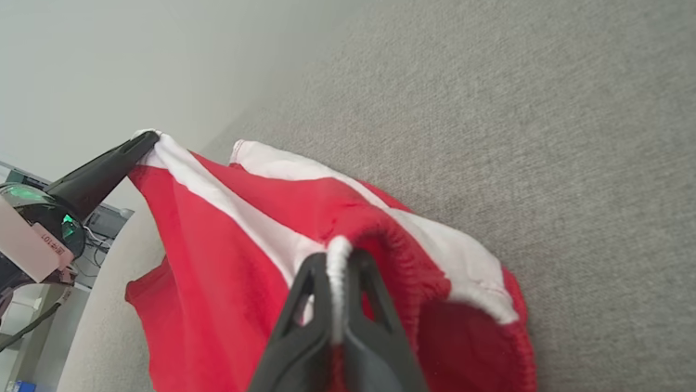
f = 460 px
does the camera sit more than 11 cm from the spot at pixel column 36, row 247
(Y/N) Y
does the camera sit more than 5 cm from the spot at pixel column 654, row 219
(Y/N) Y
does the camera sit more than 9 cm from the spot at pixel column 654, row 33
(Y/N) Y
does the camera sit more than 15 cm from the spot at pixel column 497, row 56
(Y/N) Y
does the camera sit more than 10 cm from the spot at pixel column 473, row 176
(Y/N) Y
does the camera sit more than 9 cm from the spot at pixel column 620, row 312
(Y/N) Y
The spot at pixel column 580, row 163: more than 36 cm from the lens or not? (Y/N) N
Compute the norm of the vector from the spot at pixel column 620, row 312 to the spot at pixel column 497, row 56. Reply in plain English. A string stretched from the spot at pixel column 620, row 312 to the spot at pixel column 497, row 56 would measure 12.7 cm.
